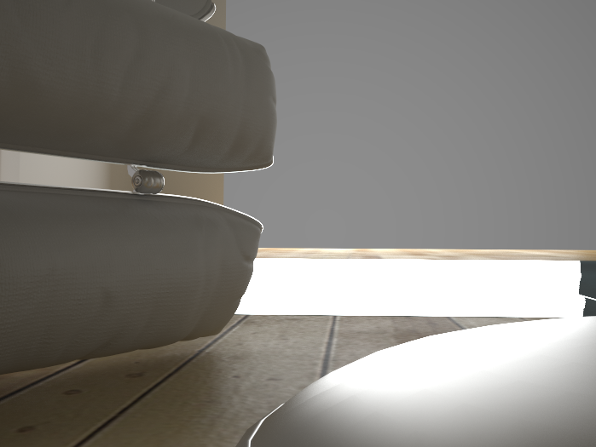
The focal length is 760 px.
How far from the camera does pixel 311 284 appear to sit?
1.68 meters

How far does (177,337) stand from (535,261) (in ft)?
9.20

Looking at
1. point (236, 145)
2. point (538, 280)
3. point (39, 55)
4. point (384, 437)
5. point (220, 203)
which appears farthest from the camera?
point (220, 203)

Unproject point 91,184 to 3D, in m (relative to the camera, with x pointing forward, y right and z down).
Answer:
(5.23, -1.41, -0.27)

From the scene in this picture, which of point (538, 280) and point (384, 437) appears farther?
point (538, 280)

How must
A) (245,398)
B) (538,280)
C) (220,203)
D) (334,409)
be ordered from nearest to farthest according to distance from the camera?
(334,409), (245,398), (538,280), (220,203)

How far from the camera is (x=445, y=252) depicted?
4907 millimetres

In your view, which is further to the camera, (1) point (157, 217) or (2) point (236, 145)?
(2) point (236, 145)

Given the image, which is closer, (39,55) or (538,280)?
(39,55)

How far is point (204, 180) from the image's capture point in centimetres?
617

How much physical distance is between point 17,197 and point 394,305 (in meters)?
0.78

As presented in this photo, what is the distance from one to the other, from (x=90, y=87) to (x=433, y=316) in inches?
26.3

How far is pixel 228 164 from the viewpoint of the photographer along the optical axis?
70 cm

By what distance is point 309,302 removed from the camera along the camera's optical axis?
1.24 meters

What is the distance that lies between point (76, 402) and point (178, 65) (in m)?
0.25

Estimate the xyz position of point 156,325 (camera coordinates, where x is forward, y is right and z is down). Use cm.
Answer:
(60, -11, 8)

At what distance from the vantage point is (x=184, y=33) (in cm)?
58

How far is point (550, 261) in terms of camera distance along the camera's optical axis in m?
3.22

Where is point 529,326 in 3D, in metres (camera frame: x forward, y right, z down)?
(0.44, 0.14, 0.06)

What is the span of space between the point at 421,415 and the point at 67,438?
8.5 inches

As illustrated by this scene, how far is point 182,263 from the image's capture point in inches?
24.0

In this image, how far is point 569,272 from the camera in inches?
89.2

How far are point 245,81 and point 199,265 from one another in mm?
163
